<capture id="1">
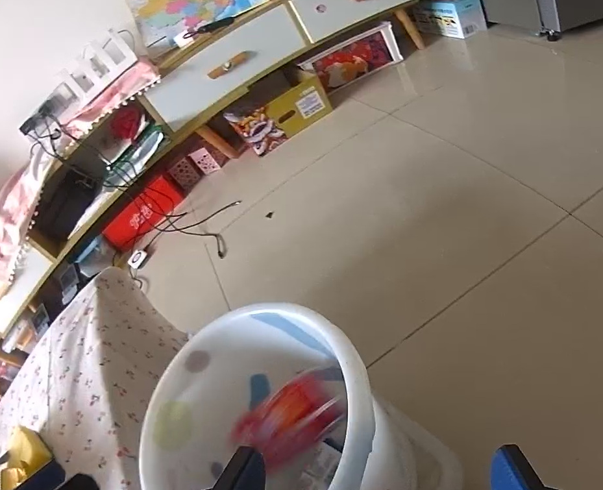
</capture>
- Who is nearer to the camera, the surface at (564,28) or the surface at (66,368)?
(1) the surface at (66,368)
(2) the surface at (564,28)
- 1
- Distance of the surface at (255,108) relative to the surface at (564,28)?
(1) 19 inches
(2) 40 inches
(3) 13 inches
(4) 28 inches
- 2
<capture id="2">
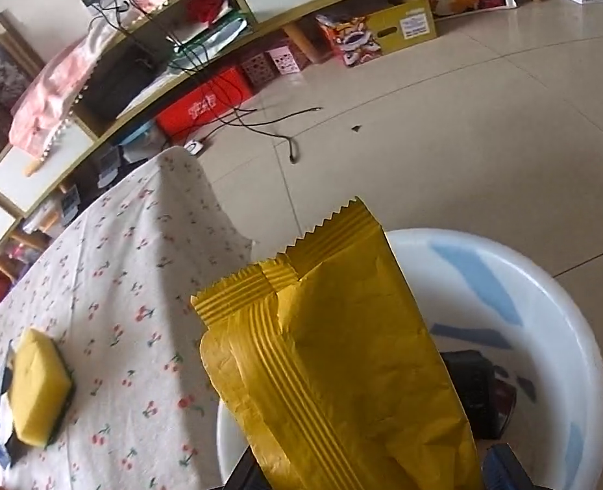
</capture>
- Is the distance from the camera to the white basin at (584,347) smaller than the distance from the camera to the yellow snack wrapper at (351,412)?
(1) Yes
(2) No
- 2
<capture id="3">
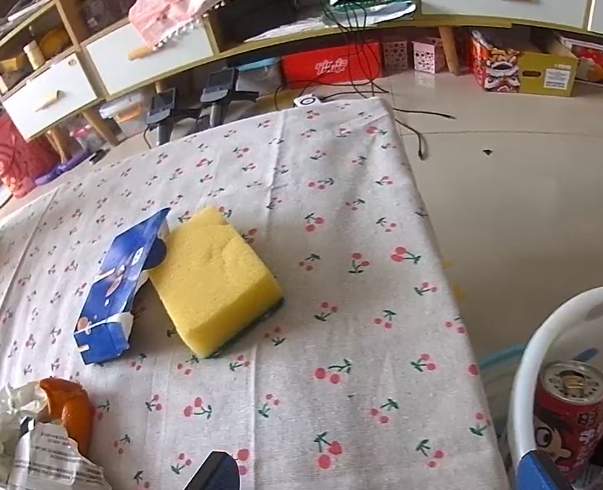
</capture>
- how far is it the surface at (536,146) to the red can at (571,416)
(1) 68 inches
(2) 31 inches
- 2
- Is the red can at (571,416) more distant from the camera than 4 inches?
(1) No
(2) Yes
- 2
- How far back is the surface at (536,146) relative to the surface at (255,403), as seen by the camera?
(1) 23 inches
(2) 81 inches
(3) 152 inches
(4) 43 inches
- 1
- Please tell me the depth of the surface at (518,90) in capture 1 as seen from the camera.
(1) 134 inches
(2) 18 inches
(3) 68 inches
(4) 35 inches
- 4
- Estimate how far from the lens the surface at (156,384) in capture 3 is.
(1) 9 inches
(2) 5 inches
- 1
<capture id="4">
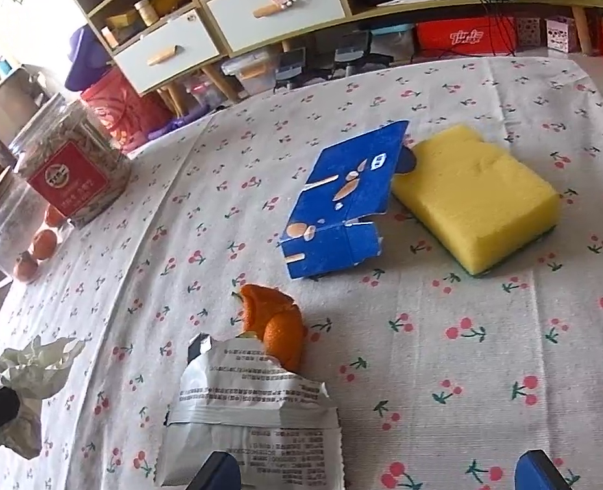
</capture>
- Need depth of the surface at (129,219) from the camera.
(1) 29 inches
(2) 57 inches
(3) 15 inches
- 3
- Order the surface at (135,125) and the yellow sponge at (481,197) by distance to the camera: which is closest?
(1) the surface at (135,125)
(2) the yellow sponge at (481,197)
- 2
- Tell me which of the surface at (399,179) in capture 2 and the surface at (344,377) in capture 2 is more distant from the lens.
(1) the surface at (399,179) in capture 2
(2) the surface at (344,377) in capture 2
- 1
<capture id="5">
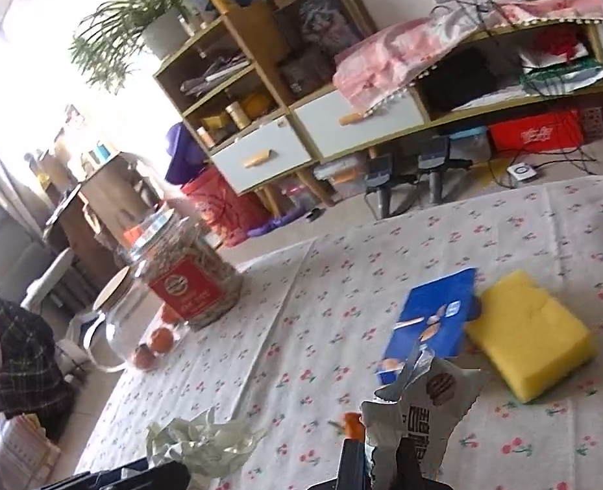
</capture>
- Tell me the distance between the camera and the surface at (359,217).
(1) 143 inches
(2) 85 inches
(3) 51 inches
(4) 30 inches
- 3
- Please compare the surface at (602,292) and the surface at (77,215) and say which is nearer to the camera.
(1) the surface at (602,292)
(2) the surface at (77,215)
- 1
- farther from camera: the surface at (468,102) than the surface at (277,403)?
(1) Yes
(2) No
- 1
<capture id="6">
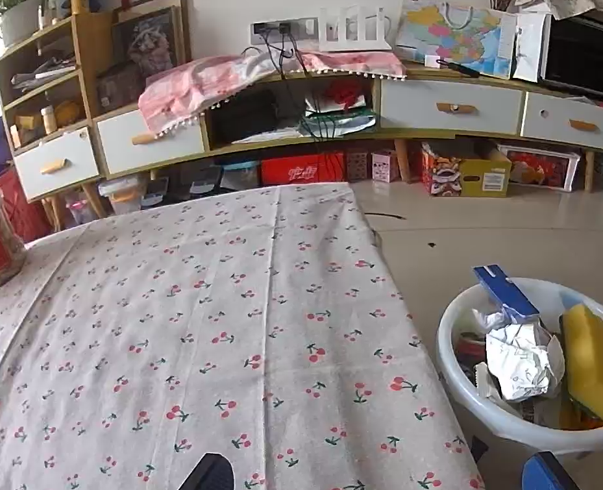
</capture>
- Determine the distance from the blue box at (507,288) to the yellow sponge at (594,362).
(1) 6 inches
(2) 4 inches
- 2
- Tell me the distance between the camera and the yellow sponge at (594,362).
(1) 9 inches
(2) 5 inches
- 1
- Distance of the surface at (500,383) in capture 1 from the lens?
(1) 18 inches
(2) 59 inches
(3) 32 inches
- 1
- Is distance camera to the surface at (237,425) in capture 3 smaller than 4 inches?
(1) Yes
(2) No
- 2
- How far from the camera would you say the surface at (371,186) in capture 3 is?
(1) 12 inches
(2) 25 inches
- 1
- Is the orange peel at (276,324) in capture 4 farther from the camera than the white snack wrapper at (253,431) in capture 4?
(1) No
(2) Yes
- 2
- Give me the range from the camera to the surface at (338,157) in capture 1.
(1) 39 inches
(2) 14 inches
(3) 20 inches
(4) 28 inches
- 1
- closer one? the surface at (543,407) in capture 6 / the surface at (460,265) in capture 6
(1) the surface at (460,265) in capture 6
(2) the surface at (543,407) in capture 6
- 2
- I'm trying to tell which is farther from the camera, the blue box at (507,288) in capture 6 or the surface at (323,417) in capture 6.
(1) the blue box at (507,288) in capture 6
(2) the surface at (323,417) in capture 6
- 1
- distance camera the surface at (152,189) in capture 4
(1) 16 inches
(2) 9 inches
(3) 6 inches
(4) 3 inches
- 1
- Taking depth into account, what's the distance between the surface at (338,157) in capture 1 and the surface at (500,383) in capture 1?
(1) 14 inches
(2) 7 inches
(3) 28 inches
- 3
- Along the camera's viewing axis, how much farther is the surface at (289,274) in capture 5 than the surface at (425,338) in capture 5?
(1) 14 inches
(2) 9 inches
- 2
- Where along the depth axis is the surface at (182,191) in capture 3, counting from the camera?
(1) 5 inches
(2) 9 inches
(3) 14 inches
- 3
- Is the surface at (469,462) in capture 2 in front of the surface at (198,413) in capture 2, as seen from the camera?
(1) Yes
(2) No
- 1
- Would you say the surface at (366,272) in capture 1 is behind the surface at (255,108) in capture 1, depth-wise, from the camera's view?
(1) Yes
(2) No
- 2
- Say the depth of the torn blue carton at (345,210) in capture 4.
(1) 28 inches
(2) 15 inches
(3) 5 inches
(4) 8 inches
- 4
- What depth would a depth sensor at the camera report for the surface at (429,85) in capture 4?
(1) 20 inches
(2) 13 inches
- 2
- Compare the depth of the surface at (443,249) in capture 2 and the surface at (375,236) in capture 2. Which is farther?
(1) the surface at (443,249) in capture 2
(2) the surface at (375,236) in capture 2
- 1
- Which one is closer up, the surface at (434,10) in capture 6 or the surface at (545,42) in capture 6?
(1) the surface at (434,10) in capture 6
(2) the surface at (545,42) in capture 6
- 2
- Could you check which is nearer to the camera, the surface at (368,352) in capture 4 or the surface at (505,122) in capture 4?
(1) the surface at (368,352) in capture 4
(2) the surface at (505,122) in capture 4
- 1
